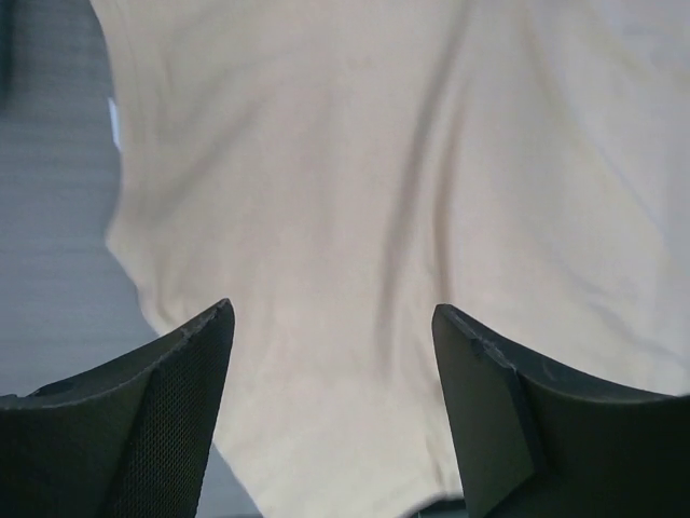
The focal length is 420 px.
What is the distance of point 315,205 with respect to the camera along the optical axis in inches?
12.72

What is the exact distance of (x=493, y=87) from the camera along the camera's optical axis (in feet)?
1.102

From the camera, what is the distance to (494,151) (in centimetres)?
34.6

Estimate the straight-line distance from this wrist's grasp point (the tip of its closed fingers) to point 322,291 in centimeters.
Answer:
18.8

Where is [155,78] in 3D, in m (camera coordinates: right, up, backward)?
(-0.130, 0.125, -0.286)

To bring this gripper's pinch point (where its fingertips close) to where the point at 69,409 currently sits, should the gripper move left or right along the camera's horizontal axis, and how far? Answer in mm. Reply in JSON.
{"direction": "left", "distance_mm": 37}

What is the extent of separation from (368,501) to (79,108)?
38.8cm

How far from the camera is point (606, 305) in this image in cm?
39.6

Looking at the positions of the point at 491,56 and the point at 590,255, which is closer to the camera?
the point at 491,56

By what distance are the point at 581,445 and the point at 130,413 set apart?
75 millimetres

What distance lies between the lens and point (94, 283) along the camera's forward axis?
0.300 metres

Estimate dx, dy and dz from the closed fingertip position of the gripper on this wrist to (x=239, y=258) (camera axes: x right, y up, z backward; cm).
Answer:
(-7.6, 2.0, -16.9)

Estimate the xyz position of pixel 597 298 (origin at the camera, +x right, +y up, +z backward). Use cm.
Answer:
(23.5, -3.5, -39.3)

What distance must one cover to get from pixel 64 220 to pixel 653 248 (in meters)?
0.498

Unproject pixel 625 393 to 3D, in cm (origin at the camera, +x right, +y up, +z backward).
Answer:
(4.9, -2.3, -7.3)

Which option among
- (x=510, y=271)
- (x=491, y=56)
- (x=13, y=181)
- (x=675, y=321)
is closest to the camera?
(x=13, y=181)

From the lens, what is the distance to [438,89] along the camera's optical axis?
327 mm

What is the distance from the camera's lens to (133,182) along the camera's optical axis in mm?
294

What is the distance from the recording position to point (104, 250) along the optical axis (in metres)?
0.298

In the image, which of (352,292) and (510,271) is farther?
(510,271)

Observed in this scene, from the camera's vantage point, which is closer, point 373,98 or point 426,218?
point 373,98

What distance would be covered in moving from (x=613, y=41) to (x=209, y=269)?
1.245 ft

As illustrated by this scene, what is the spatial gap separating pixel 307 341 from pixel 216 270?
0.300 ft

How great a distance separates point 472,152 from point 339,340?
0.187 meters

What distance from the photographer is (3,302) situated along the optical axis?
290mm

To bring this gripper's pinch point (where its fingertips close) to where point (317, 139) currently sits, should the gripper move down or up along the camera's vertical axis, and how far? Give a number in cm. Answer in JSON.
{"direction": "up", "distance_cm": 10.9}

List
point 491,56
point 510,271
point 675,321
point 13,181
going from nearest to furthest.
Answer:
point 13,181 < point 491,56 < point 510,271 < point 675,321
